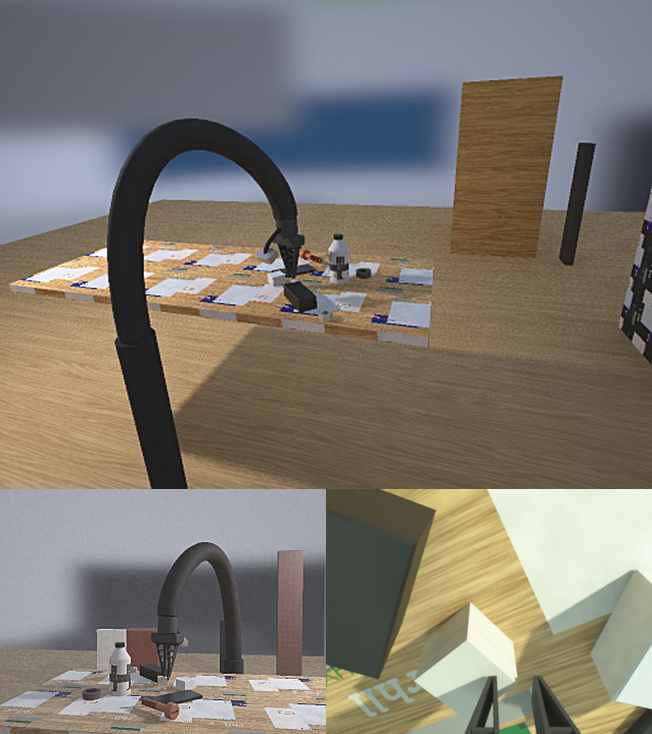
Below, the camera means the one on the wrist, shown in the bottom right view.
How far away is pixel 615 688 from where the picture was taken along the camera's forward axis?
0.13 m

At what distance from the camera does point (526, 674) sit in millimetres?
164

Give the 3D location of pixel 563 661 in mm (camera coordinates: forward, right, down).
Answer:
(160, 36, 24)

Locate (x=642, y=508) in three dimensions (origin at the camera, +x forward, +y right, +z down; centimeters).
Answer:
(12.4, 5.8, -3.9)

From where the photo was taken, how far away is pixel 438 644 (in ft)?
0.45

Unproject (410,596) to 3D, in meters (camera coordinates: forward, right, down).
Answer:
(0.140, -0.034, -0.006)

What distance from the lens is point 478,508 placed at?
12.3 centimetres

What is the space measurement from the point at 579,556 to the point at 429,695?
0.332 ft

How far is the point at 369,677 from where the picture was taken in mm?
164

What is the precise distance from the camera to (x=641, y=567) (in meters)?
0.14

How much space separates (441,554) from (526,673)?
0.240 ft

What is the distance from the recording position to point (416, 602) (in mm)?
143

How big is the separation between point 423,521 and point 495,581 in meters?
0.04

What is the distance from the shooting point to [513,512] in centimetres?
12.4

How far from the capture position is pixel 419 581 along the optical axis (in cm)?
13.8

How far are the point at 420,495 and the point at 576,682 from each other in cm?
11.5

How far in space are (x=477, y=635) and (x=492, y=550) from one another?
1.36 inches
